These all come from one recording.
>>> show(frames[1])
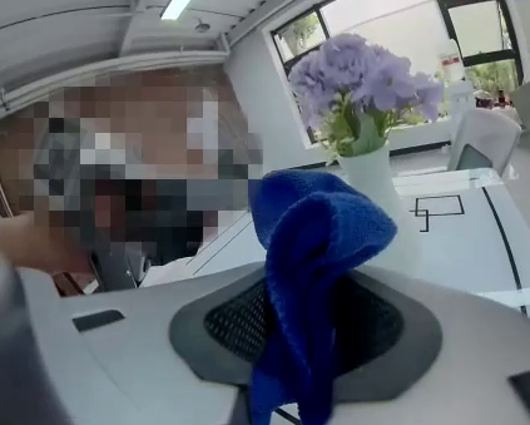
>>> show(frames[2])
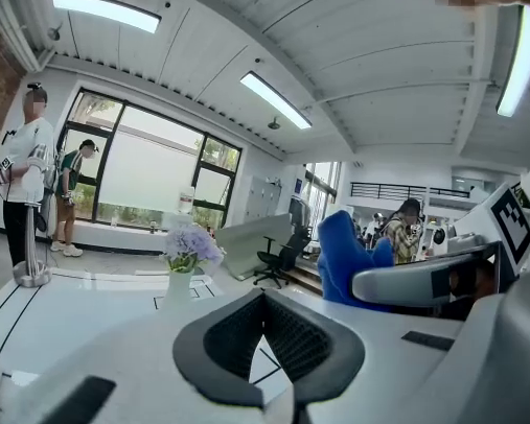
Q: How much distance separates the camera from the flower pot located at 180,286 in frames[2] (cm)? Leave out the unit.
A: 33
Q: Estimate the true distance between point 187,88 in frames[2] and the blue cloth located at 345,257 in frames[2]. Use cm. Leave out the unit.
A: 321
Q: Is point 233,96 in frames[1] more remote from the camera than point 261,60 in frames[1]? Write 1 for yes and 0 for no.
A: 1
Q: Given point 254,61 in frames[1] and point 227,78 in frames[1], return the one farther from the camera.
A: point 227,78 in frames[1]
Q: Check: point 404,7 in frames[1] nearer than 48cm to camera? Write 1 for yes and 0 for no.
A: 0
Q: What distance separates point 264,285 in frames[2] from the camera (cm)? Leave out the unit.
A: 237
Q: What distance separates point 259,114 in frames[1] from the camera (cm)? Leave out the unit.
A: 345
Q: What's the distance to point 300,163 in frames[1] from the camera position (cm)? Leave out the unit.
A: 354
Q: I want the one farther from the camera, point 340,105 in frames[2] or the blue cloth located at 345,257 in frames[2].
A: point 340,105 in frames[2]
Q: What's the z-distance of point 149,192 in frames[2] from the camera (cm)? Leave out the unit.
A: 261
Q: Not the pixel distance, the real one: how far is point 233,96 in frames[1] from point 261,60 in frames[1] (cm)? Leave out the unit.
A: 102
